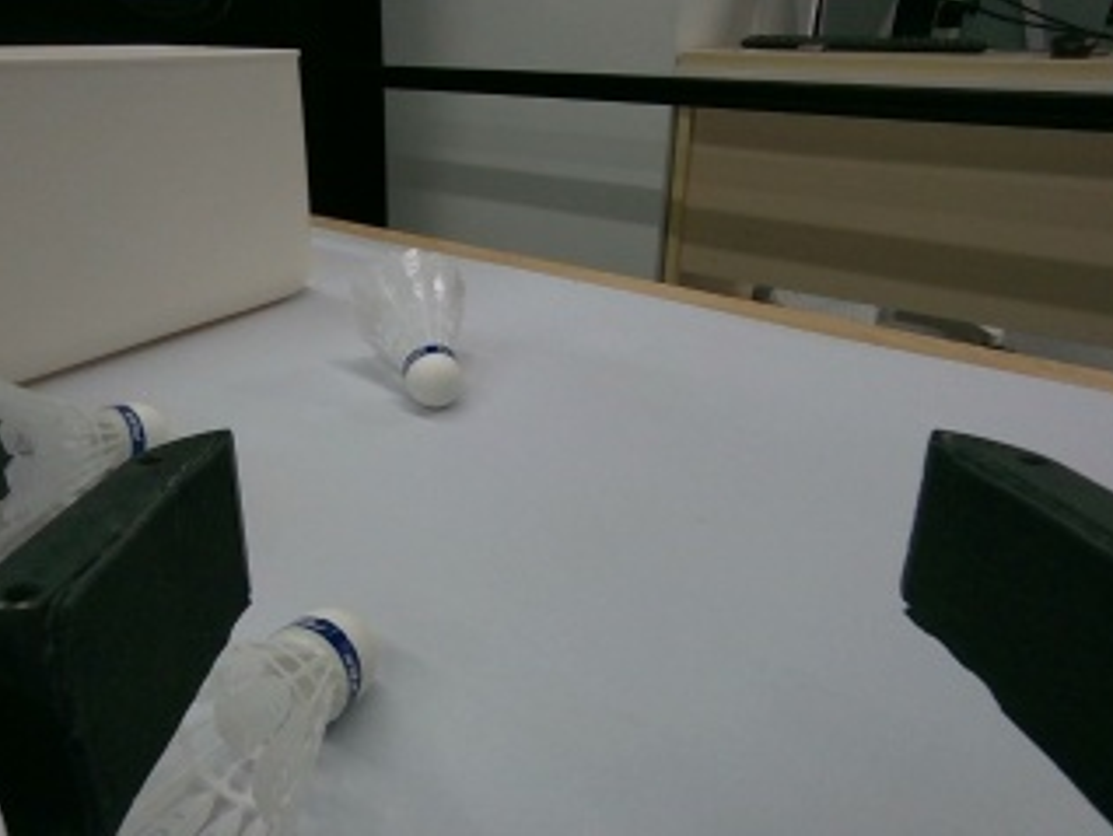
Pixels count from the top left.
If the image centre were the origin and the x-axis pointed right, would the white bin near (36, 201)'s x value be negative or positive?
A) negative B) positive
A
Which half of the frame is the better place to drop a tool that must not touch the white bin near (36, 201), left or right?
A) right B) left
A
